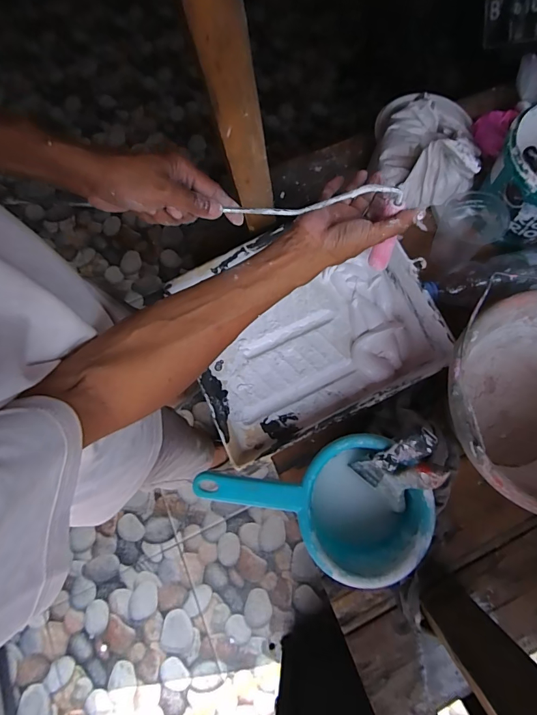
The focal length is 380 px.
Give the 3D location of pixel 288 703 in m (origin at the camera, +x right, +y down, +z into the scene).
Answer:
(0.057, 0.764, 0.929)

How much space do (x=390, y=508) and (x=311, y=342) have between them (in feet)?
0.806

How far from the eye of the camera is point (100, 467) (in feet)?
1.461

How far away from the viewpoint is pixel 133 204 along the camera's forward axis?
0.330 metres

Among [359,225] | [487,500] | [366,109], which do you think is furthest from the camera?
[366,109]

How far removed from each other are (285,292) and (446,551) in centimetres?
41.7

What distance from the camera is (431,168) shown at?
0.517 metres

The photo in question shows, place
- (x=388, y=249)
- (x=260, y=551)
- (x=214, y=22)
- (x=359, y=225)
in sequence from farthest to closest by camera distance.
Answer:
(x=260, y=551) > (x=388, y=249) > (x=359, y=225) > (x=214, y=22)

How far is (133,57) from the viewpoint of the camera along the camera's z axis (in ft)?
5.551

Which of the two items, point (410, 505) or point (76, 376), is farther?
point (410, 505)

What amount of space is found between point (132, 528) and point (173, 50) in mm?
1932

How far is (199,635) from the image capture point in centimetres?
121.2

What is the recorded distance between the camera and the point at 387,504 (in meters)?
0.475

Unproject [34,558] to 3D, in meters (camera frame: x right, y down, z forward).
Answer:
(-0.141, 0.121, 0.270)

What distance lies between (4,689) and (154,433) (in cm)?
120.7

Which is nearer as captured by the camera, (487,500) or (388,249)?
(388,249)

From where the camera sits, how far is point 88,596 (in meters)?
1.270

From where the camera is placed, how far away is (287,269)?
35.7cm

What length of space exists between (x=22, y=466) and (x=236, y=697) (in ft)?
4.272

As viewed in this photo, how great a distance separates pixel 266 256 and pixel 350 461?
0.947ft

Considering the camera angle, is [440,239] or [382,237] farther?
[440,239]

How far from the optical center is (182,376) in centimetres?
33.4

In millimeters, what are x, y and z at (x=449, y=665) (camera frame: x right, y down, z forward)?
(229, 377, 481)
